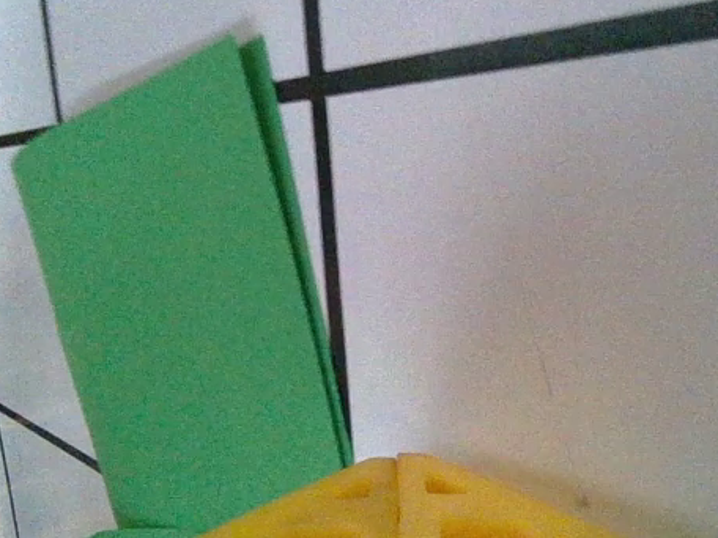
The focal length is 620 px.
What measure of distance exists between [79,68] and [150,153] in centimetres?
3.8

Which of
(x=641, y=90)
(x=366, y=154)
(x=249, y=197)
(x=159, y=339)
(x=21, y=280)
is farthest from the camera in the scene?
(x=21, y=280)

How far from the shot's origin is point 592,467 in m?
0.08

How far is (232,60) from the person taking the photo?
0.369 feet

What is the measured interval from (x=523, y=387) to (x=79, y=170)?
130mm

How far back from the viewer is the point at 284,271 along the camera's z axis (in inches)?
4.53

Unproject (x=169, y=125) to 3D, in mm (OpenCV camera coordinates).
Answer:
(-40, -30, 131)

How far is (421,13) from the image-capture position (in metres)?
0.09

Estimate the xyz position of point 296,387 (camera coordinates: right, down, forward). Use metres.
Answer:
(-0.012, 0.022, 0.118)

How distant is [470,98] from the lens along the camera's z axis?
0.08 metres

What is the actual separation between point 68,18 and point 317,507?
139 mm

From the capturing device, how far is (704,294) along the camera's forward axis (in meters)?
0.07

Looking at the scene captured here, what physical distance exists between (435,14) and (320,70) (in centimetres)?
2.3

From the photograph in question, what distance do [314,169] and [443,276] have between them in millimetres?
31

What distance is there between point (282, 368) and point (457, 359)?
4.1 cm

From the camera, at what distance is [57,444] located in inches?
8.42

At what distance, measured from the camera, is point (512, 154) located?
0.08 m

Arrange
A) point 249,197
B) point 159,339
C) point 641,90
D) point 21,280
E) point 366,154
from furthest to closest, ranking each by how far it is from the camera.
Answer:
point 21,280 > point 159,339 > point 249,197 > point 366,154 > point 641,90

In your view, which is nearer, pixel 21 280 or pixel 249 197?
pixel 249 197

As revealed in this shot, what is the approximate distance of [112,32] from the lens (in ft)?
0.47

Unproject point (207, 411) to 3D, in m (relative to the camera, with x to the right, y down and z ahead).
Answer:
(-0.034, 0.032, 0.142)

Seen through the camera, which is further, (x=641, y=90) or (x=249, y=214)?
(x=249, y=214)

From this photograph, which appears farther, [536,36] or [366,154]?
[366,154]
